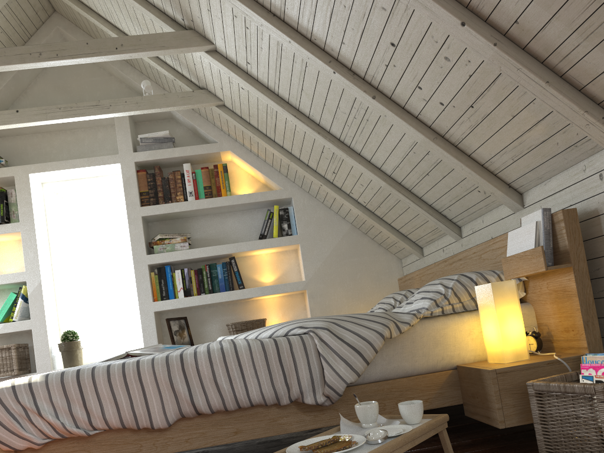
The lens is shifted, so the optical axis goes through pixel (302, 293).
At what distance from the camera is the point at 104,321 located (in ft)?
12.4

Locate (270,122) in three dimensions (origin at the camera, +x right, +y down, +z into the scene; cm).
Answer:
(-18, -96, 291)

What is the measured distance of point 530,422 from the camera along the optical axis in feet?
4.94

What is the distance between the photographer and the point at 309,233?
360 cm

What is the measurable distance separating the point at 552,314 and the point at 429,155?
831 millimetres

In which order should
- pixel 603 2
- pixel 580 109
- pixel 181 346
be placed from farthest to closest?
pixel 181 346 > pixel 580 109 > pixel 603 2

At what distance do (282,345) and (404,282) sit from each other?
1.77 meters

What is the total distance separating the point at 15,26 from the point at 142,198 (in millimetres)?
1343

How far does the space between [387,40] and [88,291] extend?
293 cm

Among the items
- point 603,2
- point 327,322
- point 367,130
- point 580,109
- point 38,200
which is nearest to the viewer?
point 603,2

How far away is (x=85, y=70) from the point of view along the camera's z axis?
3.77m

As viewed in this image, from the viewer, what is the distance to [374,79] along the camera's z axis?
1902 mm

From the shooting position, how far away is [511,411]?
1.50m

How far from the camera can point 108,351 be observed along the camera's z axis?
3.70 meters

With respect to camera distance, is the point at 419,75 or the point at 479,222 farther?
the point at 479,222

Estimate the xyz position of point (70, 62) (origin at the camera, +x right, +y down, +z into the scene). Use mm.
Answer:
(-1091, -1092, 2444)

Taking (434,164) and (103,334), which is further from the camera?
(103,334)

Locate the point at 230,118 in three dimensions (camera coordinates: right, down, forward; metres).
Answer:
(-0.43, -1.06, 3.15)

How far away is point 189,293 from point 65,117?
130cm

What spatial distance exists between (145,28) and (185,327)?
182 cm

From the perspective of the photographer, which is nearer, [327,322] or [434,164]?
[327,322]

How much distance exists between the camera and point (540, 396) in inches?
55.8

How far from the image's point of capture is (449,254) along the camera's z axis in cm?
275
